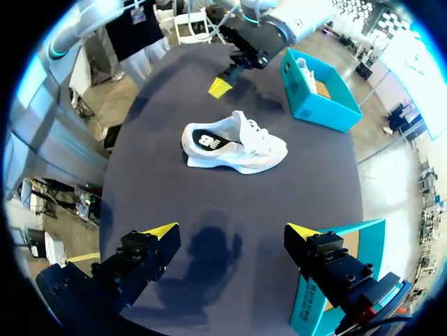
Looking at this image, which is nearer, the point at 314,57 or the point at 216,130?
the point at 216,130

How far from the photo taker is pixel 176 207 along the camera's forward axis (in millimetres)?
363

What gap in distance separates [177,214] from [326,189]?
47.1 centimetres

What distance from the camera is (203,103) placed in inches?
18.71

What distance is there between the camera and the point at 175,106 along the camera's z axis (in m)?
0.460

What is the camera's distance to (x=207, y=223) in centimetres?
36.1

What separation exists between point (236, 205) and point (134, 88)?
2.073 meters

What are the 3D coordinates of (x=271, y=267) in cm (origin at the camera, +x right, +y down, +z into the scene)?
(10.8, 26.5, 34.0)

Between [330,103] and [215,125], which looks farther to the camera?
[330,103]

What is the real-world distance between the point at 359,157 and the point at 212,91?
189.9 centimetres

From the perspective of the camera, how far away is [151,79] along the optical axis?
501mm

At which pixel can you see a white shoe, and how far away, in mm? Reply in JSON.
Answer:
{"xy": [304, 69], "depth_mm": 481}

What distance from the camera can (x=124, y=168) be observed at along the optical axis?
14.66 inches

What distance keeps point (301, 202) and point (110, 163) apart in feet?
2.087

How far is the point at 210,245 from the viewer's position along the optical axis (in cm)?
34.3

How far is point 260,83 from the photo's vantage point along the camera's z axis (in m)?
0.548

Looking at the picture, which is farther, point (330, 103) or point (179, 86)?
point (179, 86)

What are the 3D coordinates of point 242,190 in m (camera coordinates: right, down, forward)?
(0.026, 0.049, 0.399)
